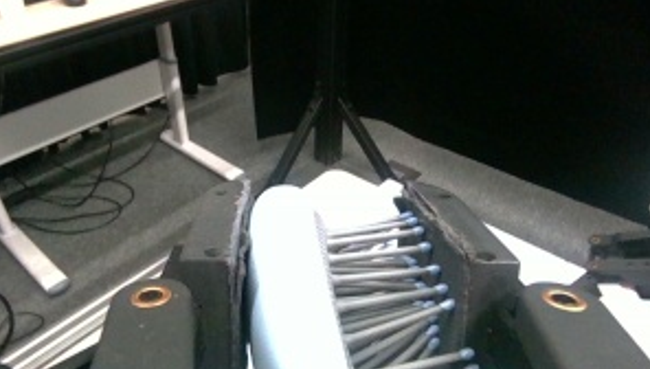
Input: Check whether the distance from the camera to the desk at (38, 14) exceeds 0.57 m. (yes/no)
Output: yes
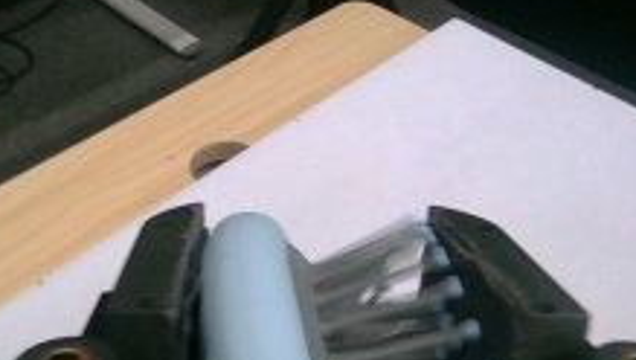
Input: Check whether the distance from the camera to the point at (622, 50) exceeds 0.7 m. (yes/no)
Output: yes
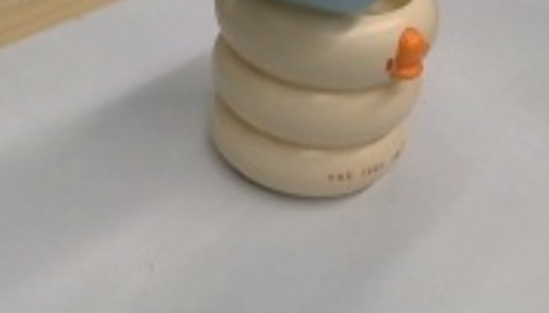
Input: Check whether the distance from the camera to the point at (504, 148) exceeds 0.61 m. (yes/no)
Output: no
